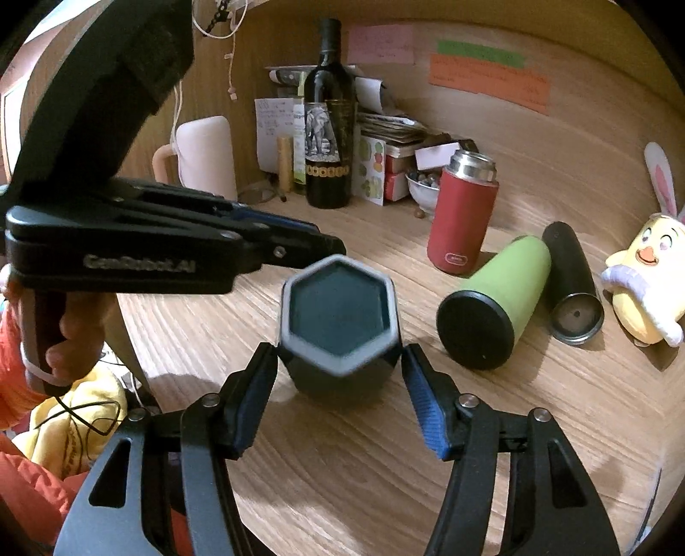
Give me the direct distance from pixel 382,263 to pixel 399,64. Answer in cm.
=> Around 38.0 centimeters
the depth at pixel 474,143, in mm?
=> Around 322 millimeters
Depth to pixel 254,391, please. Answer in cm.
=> Around 8.4 centimeters
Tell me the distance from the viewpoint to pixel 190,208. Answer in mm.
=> Around 126 millimeters
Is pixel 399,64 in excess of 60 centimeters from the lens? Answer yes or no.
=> No
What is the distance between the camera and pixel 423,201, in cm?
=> Around 36.7 centimeters
